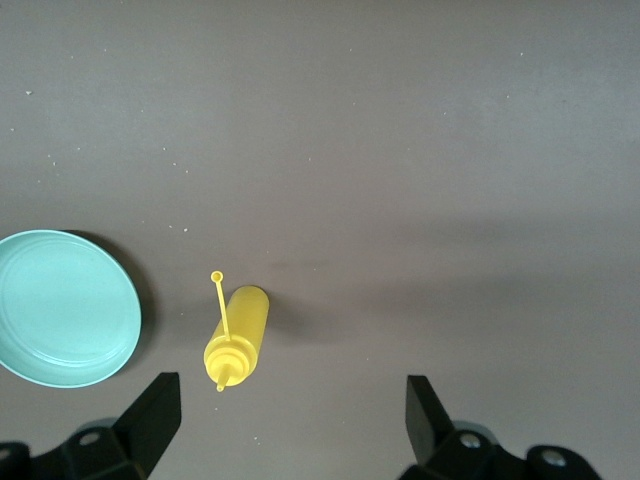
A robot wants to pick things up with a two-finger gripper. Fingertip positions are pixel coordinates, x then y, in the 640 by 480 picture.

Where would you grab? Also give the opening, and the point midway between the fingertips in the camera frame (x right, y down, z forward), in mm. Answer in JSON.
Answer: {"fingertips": [[211, 308], [250, 388]], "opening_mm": 86, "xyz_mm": [-82, 98, 350]}

